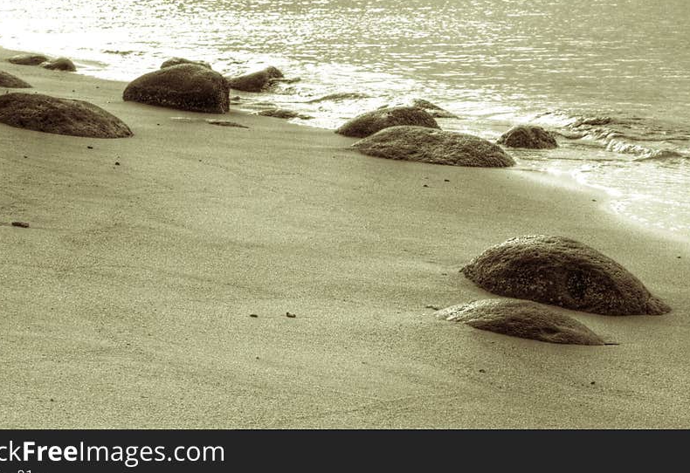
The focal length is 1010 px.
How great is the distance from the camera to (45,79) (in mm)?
12836

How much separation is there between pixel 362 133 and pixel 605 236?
12.8 feet

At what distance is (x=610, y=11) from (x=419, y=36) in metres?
7.83

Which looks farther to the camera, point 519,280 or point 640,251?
point 640,251

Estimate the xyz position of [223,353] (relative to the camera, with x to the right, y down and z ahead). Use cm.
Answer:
(-51, 50, 425)

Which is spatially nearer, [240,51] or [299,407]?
[299,407]

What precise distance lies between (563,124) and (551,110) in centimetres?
97

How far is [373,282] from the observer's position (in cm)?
561

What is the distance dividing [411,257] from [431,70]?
435 inches

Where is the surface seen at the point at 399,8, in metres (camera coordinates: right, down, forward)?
(1.47, -6.14, 27.04)

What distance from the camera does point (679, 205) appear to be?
333 inches

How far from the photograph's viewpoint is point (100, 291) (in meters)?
4.81

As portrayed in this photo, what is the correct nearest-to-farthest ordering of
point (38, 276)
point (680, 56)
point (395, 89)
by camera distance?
point (38, 276), point (395, 89), point (680, 56)

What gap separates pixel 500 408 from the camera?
401 centimetres

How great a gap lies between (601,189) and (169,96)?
16.7ft

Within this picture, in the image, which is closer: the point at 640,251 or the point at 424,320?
the point at 424,320

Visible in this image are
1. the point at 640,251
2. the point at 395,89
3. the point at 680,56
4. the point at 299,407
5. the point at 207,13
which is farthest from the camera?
the point at 207,13

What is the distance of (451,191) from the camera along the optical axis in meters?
8.28

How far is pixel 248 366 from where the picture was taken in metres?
4.13

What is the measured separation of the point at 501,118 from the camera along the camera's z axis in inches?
510

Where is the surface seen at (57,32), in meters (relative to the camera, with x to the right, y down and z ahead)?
(-6.08, -4.31, 21.16)

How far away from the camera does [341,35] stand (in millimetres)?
21212

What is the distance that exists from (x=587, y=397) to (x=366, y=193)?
3902 millimetres
